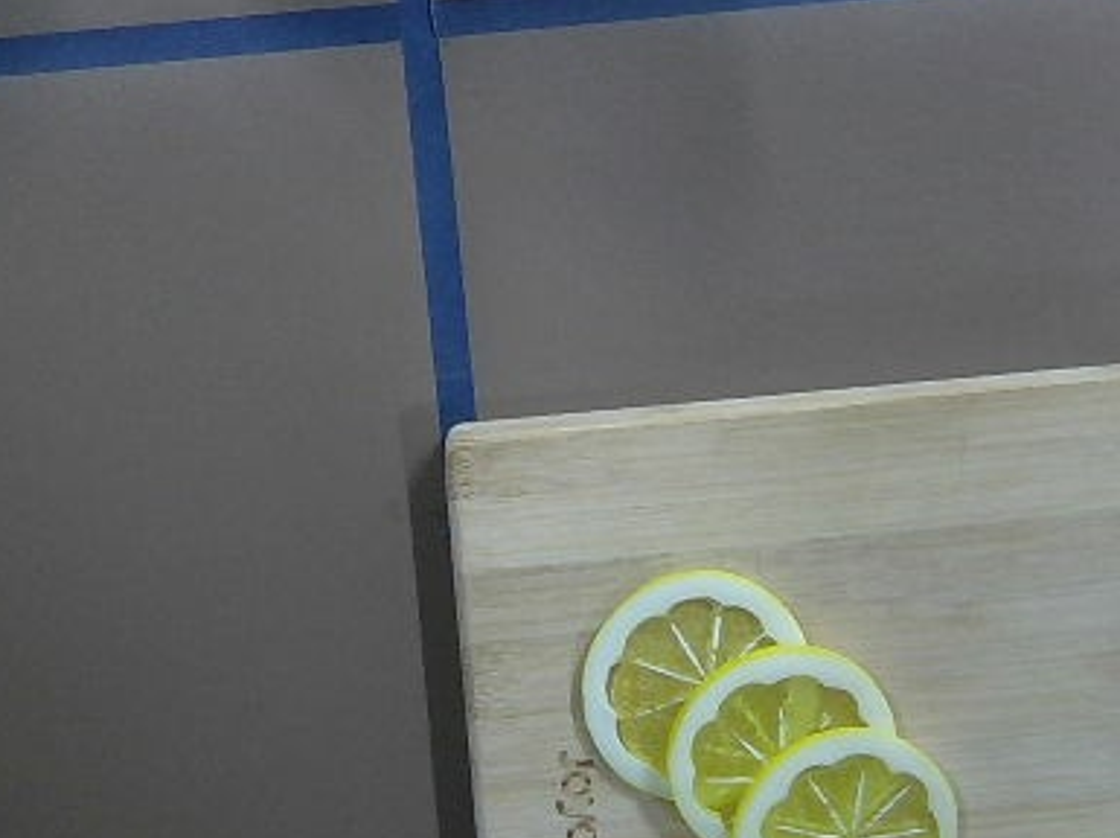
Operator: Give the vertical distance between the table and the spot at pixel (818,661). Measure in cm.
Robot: It's 2.0cm up.
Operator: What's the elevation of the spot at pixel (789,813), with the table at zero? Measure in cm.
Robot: Its height is 2.1cm.
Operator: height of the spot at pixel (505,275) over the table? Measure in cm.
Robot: Its height is 0.0cm.
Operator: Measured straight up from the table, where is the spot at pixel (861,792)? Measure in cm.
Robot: Its height is 2.0cm.
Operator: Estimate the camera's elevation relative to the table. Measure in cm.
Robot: The camera is at 35.4cm.
